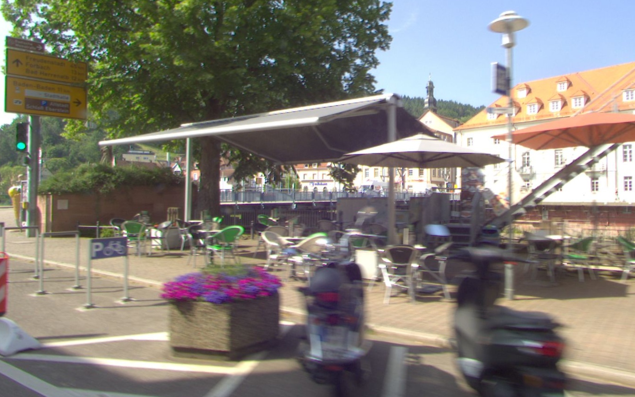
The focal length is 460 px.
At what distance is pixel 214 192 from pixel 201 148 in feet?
12.3

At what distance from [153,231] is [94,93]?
31.3ft

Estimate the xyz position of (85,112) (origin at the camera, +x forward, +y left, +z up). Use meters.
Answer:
(16.48, 7.76, 2.84)

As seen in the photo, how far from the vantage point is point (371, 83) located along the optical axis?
53.2ft

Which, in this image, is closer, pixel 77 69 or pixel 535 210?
pixel 535 210

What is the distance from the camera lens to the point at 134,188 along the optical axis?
1761cm

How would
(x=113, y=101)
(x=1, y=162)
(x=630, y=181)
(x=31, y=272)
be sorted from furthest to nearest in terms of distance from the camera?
(x=630, y=181) → (x=1, y=162) → (x=113, y=101) → (x=31, y=272)

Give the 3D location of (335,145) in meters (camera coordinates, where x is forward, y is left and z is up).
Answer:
(12.84, -0.54, 1.42)

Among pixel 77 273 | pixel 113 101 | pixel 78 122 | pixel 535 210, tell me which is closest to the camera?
pixel 77 273

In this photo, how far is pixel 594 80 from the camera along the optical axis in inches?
2274

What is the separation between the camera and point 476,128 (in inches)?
2590

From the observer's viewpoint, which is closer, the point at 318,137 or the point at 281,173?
the point at 318,137

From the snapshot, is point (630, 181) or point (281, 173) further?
point (630, 181)

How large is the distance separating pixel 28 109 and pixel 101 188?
10.3 ft

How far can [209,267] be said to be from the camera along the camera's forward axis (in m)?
9.56

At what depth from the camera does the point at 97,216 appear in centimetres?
1676

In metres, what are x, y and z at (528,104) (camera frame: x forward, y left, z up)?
(60.56, -29.27, 12.60)

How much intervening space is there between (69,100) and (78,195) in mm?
3066

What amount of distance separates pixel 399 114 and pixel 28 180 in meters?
13.6

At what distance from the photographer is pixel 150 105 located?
15.6 meters

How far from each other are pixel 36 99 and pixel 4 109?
0.89 meters

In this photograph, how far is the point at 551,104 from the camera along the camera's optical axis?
58.1 metres

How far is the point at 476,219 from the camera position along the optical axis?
36.1 ft
